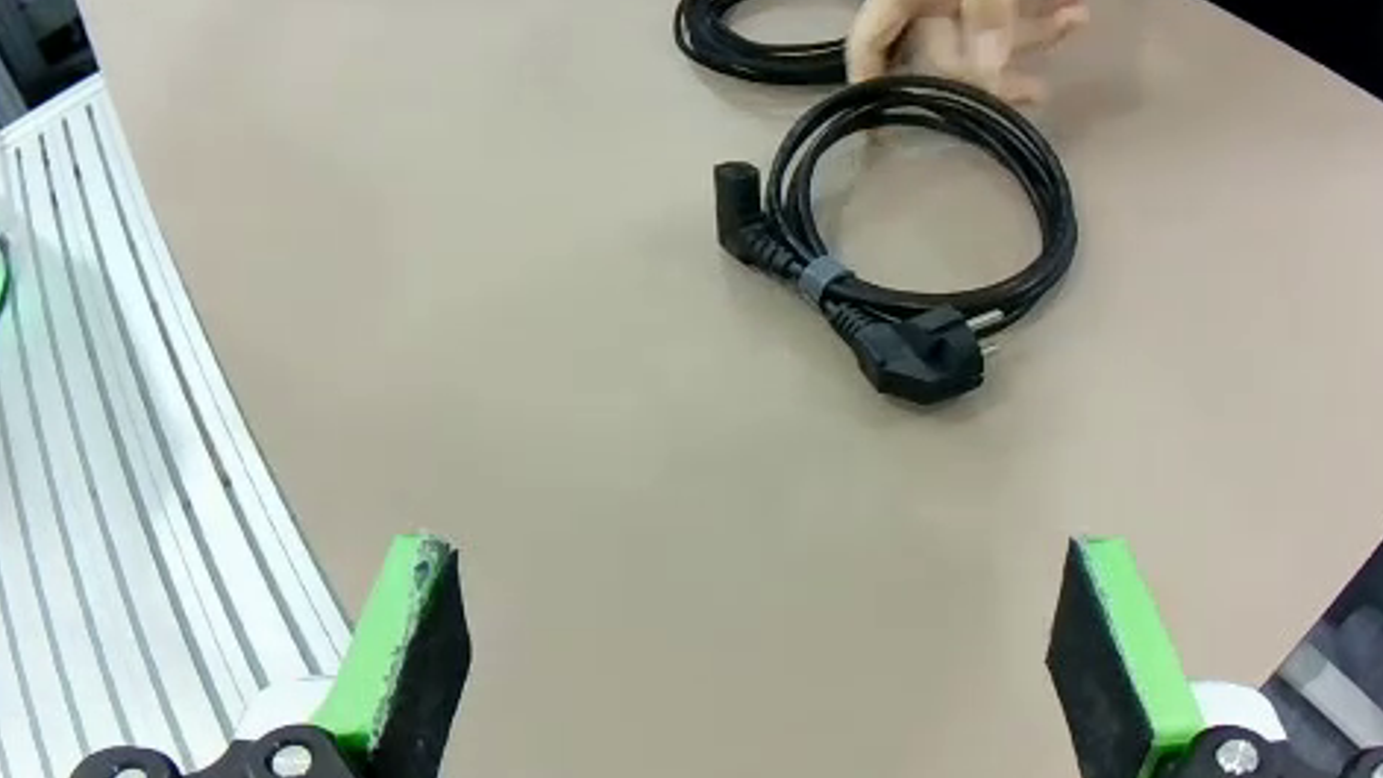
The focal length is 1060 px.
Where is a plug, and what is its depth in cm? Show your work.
Position in the image: (926, 359)
Edge pixels: (858, 365), (980, 351)
Size in the image = sqrt((980 - 858)^2 + (365 - 351)^2) = 123 px
Physical size: about 4.8 cm
Distance = focal length * physical size / size in the image = 1060 * 4.8 / 123 = 41.4 cm
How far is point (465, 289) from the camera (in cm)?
49.0
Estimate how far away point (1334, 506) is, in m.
0.37
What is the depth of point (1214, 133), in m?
0.51
